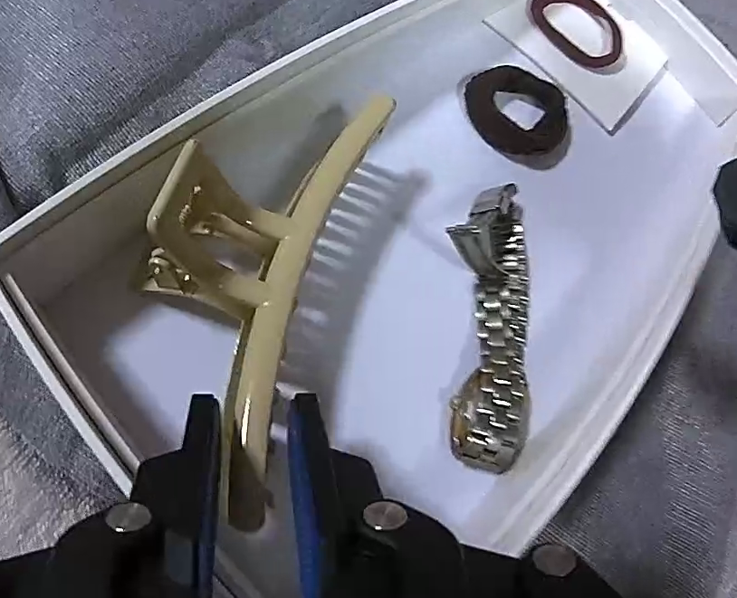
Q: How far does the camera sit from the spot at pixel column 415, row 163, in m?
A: 0.193 m
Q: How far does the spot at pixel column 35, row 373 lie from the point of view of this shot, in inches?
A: 5.3 in
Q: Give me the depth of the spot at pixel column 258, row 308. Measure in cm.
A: 12.9 cm
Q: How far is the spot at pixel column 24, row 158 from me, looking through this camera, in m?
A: 0.149 m
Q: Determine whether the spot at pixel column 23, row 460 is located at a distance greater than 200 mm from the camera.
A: no
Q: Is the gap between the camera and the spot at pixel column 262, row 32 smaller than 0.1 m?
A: no
